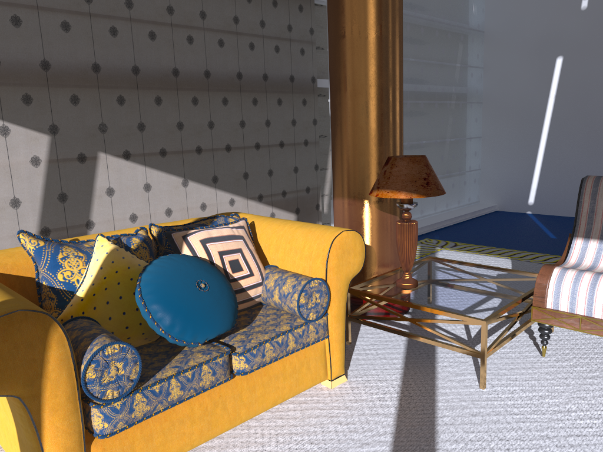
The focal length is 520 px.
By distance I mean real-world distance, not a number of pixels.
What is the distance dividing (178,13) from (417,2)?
3319 mm

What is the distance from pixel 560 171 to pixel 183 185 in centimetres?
532

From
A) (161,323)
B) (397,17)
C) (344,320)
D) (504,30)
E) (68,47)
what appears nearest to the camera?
(161,323)

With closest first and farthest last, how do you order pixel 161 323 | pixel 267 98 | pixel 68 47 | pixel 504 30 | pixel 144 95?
pixel 161 323
pixel 68 47
pixel 144 95
pixel 267 98
pixel 504 30

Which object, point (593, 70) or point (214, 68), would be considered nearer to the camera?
point (214, 68)

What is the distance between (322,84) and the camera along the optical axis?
5590 mm

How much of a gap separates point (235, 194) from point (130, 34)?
1591 mm

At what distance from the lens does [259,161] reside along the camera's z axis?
500 centimetres

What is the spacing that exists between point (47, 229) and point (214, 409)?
2.20 m

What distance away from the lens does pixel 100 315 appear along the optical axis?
2139 millimetres

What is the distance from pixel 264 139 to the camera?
16.4ft

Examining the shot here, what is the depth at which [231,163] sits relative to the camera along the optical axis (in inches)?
187

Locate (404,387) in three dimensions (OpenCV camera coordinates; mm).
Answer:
(471, 804, 2689)

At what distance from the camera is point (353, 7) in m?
3.26

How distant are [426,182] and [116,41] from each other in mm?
2567

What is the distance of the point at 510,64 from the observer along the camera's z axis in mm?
7425

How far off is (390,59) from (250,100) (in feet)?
6.04

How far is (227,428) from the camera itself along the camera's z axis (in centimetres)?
226

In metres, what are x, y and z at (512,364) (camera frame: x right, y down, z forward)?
(1.11, 0.74, 2.90)

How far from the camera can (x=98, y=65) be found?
379 centimetres

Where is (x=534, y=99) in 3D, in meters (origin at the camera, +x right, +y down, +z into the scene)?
(3.09, -1.84, 7.29)

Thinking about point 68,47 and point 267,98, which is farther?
point 267,98
